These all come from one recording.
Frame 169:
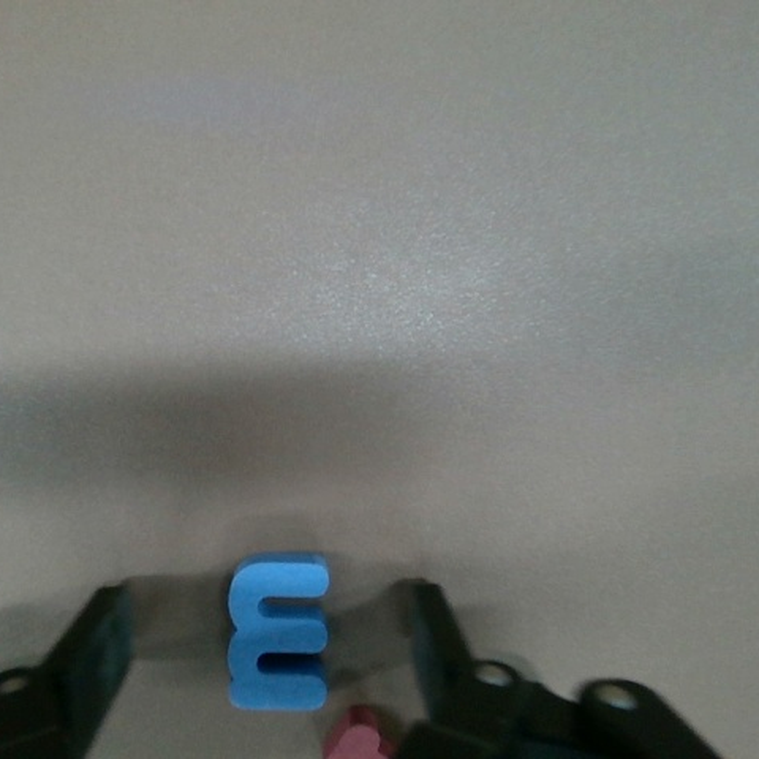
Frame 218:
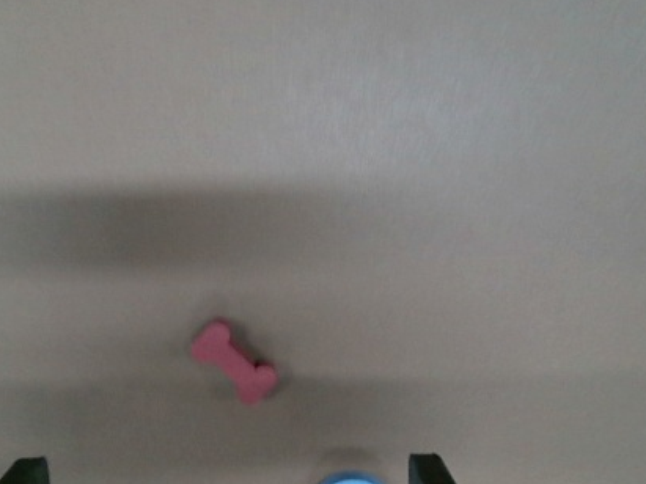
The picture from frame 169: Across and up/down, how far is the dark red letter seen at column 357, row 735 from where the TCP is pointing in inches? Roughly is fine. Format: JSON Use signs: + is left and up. {"left_in": -1, "up_in": -1}
